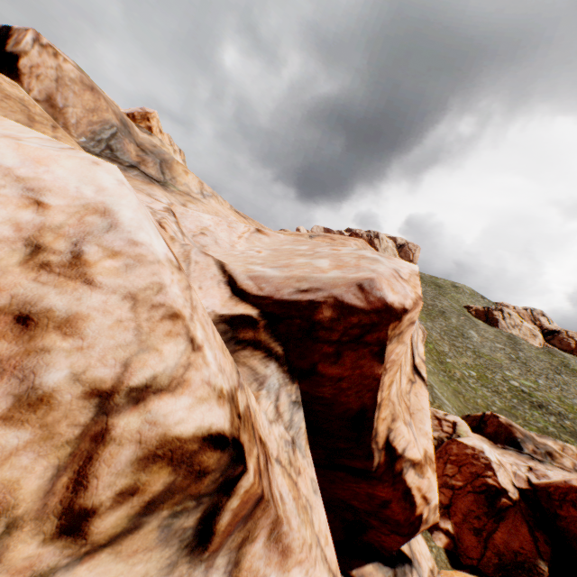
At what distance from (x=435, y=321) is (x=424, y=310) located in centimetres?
496

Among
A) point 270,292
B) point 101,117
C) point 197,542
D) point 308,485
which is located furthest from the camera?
point 101,117

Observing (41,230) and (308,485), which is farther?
(308,485)

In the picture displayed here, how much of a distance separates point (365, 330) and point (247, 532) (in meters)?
3.94

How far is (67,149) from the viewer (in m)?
4.20

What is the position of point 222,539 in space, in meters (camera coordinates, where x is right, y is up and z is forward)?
(-0.81, -3.07, 3.53)

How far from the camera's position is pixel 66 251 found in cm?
321

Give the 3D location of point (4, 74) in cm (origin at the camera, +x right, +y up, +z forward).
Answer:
(-991, 746, 1005)

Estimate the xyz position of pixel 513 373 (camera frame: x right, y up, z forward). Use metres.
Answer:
(35.60, -13.48, 45.66)

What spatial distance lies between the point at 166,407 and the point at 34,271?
6.41ft

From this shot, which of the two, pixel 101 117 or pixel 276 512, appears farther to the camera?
pixel 101 117

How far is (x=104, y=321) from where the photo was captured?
3127 millimetres

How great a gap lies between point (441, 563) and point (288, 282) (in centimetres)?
1802

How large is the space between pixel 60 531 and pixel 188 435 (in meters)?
1.18

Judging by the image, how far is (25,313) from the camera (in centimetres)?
280

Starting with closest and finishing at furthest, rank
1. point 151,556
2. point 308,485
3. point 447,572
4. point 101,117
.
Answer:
point 151,556 → point 308,485 → point 101,117 → point 447,572

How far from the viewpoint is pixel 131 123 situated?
13719 millimetres

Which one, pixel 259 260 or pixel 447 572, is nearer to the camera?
pixel 259 260

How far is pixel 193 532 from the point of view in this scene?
10.6ft

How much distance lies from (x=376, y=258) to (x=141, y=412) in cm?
643

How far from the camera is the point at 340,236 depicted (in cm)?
1753

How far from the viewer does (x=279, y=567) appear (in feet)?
13.4

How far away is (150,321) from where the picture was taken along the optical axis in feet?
11.1
